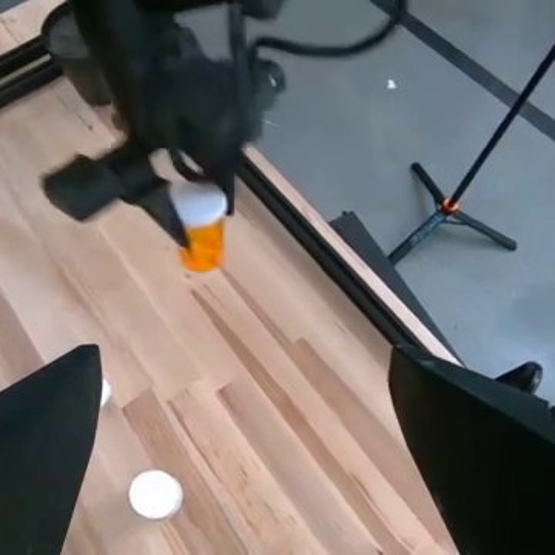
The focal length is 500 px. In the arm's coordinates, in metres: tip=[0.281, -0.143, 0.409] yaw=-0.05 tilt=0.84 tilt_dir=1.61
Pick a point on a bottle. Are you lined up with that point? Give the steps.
Bottle: at (199, 199)
Where the gripper would land if it went straight down: (263, 496)
Error right in the picture ≈ -0.036 m
Error up in the picture ≈ 0.188 m
Picture right, in the arm's axes = (cos(yaw), sin(yaw)) = (cos(-0.05), sin(-0.05)) = (0.999, -0.050)
Picture up, in the arm's axes = (-sin(yaw), cos(yaw)) = (0.050, 0.999)
Move = error right × picture right + error up × picture up = -0.036 × (0.999, -0.050) + 0.188 × (0.050, 0.999) = (-0.027, 0.190) m
Target = tip + move = (0.281, -0.143) + (-0.027, 0.190) = (0.254, 0.047) m
Length of the move = √((-0.027)² + 0.190²) = 0.192 m
Lined up (within 0.02 m)? 0.192 ≥ 0.02, so no
